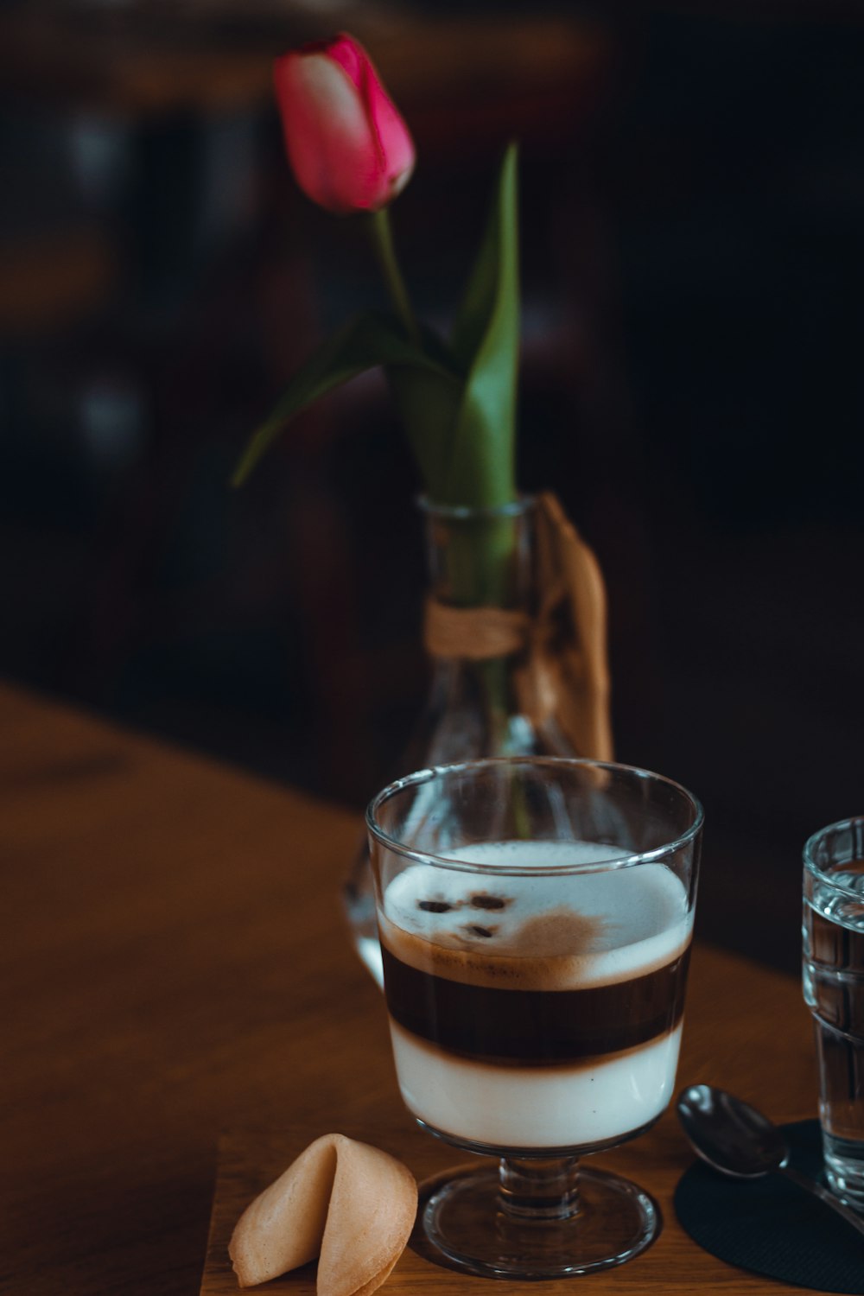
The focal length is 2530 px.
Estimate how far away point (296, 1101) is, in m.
0.645
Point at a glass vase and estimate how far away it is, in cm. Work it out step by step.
Location: (479, 663)
Opposite edges: (383, 982), (530, 497)
Size in the image = sqrt((530 - 383)^2 + (982 - 497)^2) = 507 px
True size ≈ 13.5 cm
Distance from the camera = focal length * true size / size in the image = 2530 * 13.5 / 507 = 67.4 cm
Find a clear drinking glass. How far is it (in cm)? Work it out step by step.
Location: (534, 994)
Opposite edges: (534, 757), (537, 1274)
Size in the image = sqrt((537 - 534)^2 + (1274 - 757)^2) = 517 px
True size ≈ 11.3 cm
Distance from the camera = focal length * true size / size in the image = 2530 * 11.3 / 517 = 55.3 cm
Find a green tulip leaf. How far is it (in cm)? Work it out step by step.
Location: (488, 359)
Opposite edges: (478, 505), (511, 144)
Size in the image = sqrt((511 - 478)^2 + (505 - 144)^2) = 363 px
True size ≈ 9.4 cm
Distance from the camera = focal length * true size / size in the image = 2530 * 9.4 / 363 = 65.5 cm
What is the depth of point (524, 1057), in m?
0.546
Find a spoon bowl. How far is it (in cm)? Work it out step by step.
Location: (731, 1133)
Opposite edges: (679, 1096), (781, 1168)
Size in the image = sqrt((781 - 679)^2 + (1168 - 1096)^2) = 125 px
True size ≈ 2.9 cm
Distance from the camera = focal length * true size / size in the image = 2530 * 2.9 / 125 = 58.7 cm
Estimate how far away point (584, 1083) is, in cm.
54.8
